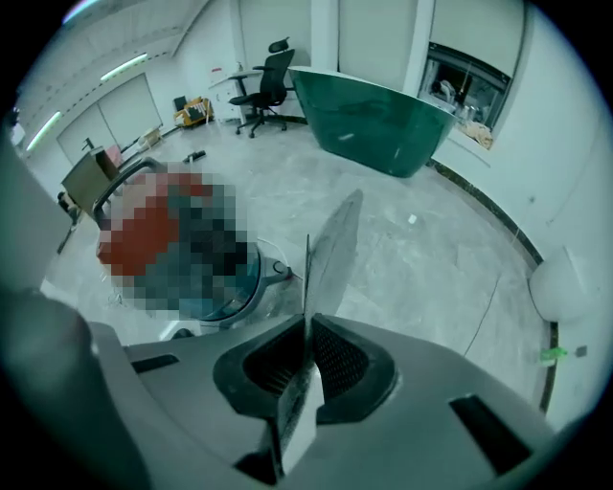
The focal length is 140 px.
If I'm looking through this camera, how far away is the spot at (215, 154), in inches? about 46.3 inches
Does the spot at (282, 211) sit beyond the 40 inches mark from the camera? no
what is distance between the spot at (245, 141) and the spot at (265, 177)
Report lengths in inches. about 35.8 inches
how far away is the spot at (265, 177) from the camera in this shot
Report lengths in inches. about 34.2 inches
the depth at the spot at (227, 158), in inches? about 42.9 inches
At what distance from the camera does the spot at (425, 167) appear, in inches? about 39.9 inches
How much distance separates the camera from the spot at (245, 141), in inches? about 51.6 inches
